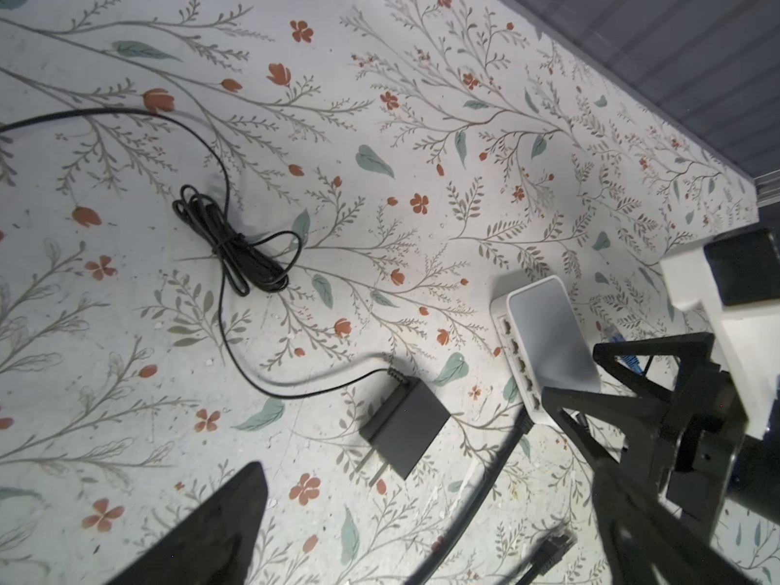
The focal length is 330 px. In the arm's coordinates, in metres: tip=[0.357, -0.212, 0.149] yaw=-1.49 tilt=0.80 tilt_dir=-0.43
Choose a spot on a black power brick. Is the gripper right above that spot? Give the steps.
Black power brick: pixel (406, 430)
Where the gripper would land: (332, 420)
Error right in the image ≈ 0.041 m
Error up in the image ≈ -0.005 m
Image right, in the arm's axes = (cos(yaw), sin(yaw)) = (cos(-1.49), sin(-1.49)) = (0.081, -0.997)
Image up, in the arm's axes = (-sin(yaw), cos(yaw)) = (0.997, 0.081)
Move = error right × image right + error up × image up = 0.041 × (0.081, -0.997) + (-0.005) × (0.997, 0.081) = (-0.002, -0.041) m
Goal = tip + move = (0.357, -0.212) + (-0.002, -0.041) = (0.355, -0.253) m
Length of the move = √((-0.002)² + (-0.041)²) = 0.041 m
Lined up (within 0.02 m)? 0.041 ≥ 0.02, so no
